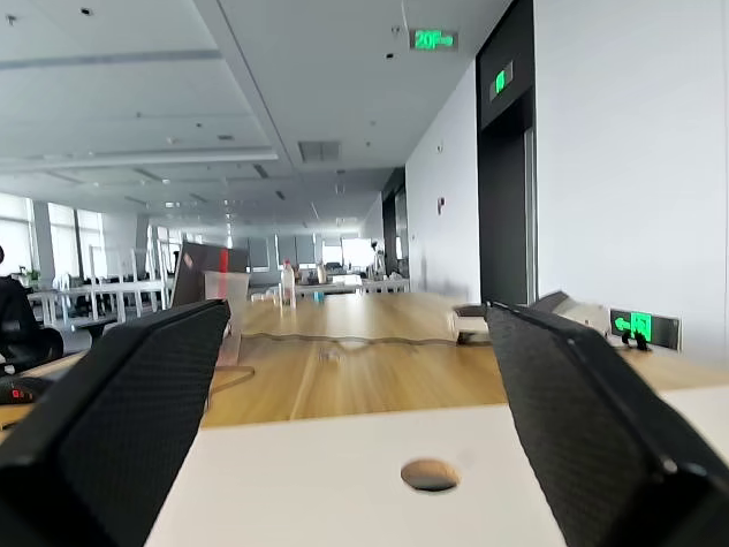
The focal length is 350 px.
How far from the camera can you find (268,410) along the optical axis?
1.450ft

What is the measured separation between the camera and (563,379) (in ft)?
0.20

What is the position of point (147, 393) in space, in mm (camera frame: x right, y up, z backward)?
(-39, -22, -62)

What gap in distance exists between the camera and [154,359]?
0.211 feet

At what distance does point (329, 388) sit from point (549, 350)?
19.11 inches

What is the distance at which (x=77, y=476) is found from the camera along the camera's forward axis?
4.6 centimetres

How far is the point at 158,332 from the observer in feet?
0.22

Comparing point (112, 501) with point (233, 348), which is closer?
point (112, 501)

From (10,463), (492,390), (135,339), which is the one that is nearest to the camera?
(10,463)

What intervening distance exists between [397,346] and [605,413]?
70.9 centimetres

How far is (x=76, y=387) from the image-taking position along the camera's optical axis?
0.171 feet

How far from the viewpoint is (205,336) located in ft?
0.27

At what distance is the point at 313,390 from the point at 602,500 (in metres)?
0.49

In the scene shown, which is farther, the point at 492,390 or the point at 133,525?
the point at 492,390

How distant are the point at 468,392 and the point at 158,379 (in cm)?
48.1

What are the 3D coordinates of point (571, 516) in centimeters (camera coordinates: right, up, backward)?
(3.6, -4.2, -5.8)

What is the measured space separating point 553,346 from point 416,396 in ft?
1.44

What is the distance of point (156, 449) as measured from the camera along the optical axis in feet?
0.21

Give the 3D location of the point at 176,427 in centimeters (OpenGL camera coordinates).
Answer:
(-3.8, -3.2, -7.0)

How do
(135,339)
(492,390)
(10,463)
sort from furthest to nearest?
1. (492,390)
2. (135,339)
3. (10,463)

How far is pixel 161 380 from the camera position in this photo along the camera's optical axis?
6.6cm

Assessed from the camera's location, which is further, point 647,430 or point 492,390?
point 492,390

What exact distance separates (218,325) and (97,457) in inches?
1.68
